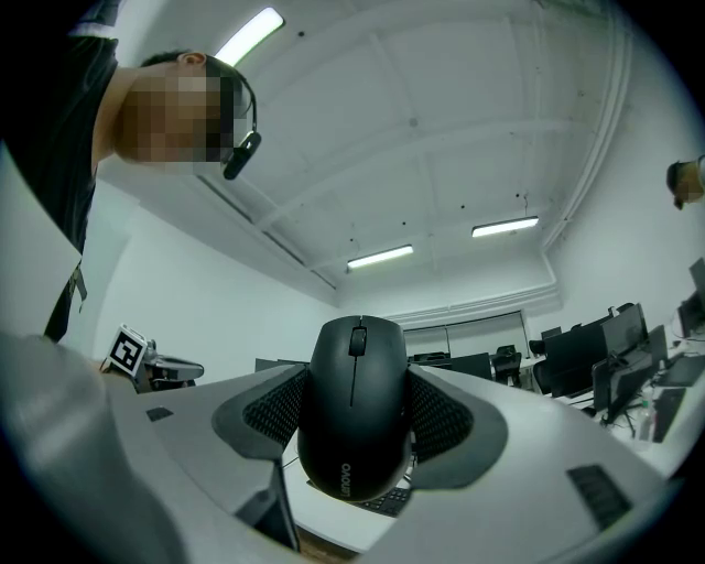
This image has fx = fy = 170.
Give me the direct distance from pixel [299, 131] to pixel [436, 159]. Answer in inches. 70.1in
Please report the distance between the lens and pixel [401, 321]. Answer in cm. 350.4cm
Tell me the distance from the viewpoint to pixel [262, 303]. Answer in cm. 247.5cm
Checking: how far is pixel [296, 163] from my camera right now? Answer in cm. 191.8cm
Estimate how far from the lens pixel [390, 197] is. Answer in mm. 2400mm
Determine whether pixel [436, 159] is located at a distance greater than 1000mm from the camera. yes
